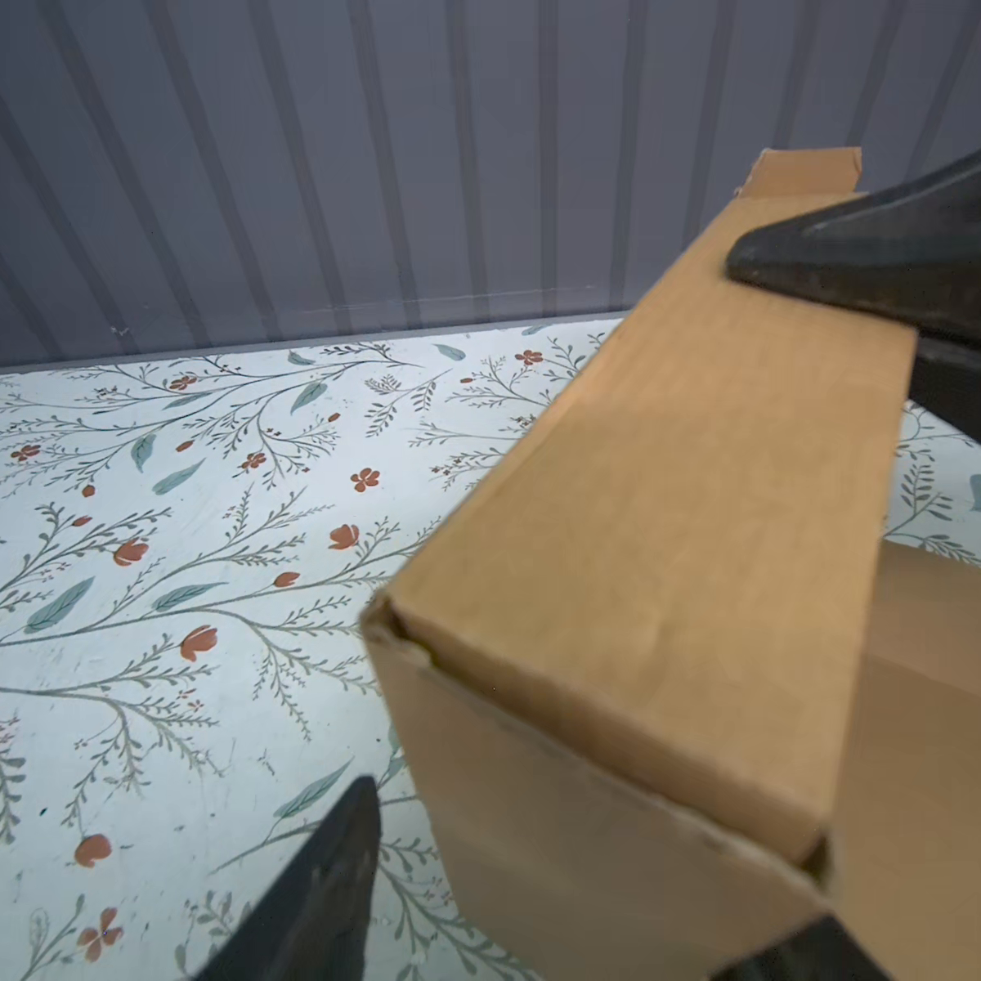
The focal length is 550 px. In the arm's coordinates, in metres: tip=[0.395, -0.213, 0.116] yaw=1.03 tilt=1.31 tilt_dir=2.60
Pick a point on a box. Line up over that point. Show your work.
Box: at (688, 822)
Where the gripper would land: (529, 810)
Offset right in the image ≈ 0.016 m
Offset up in the image ≈ -0.019 m
Image right, in the arm's axes = (cos(yaw), sin(yaw)) = (cos(1.03), sin(1.03)) = (0.515, 0.857)
Image up, in the arm's axes = (-sin(yaw), cos(yaw)) = (-0.857, 0.515)
Move = offset right · image right + offset up · image up = 0.016 · (0.515, 0.857) + (-0.019) · (-0.857, 0.515) = (0.025, 0.004) m
Target = tip + move = (0.395, -0.213) + (0.025, 0.004) = (0.420, -0.209) m
Length of the move = √(0.025² + 0.004²) = 0.025 m
Already lined up (within 0.02 m)? 0.025 ≥ 0.02, so no
